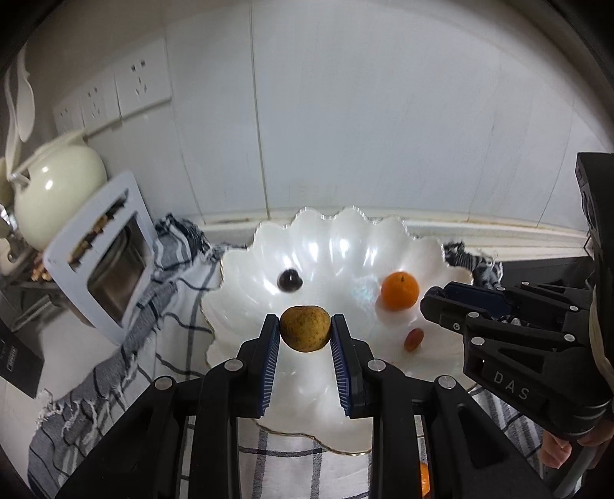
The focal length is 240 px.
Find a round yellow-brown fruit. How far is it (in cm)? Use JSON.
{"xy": [305, 335], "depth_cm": 10.9}
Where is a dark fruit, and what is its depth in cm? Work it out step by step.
Location: (290, 279)
Edges: (278, 287), (299, 275)
Apparent size = √((299 - 278)² + (287 - 275)²) = 24 px
Real size ≈ 3.0 cm
Depth = focal length × real size / apparent size = 240 × 3.0 / 24 = 30.0 cm
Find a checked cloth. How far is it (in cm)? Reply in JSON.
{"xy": [127, 369], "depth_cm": 19.8}
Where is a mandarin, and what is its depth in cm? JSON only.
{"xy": [399, 291], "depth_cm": 24.9}
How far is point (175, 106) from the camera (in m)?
0.22
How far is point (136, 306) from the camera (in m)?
0.24
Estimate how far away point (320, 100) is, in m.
0.23
